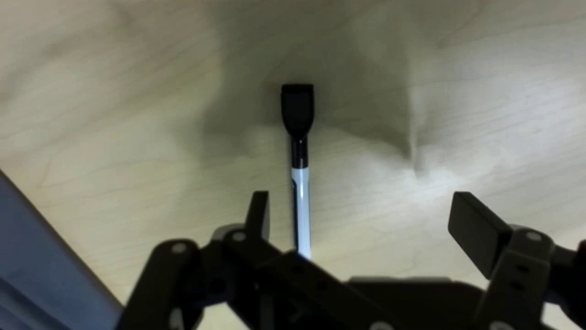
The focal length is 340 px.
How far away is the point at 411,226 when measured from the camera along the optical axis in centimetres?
20.8

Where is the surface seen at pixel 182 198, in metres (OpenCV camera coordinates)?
(-0.072, 0.021, 0.215)

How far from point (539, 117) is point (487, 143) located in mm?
29

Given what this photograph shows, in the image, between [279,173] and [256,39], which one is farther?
[279,173]

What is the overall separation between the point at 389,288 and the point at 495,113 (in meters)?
0.136

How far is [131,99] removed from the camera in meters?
0.197

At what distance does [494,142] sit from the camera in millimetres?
187

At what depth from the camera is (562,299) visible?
115 millimetres

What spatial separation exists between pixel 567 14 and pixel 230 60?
17.0cm

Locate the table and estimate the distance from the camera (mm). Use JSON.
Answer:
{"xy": [375, 192], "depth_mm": 203}

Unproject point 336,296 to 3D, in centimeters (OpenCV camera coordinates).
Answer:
(1.0, 3.1, 8.0)

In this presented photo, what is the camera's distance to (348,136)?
193 mm

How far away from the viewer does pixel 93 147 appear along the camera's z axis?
20.9 centimetres

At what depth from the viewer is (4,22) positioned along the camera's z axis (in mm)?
189

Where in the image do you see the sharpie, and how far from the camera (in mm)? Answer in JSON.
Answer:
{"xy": [300, 173], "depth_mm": 194}

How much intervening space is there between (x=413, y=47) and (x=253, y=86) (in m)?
0.087

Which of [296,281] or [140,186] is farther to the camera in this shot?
[140,186]

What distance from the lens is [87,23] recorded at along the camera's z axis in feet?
0.607

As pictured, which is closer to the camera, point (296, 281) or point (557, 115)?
point (296, 281)
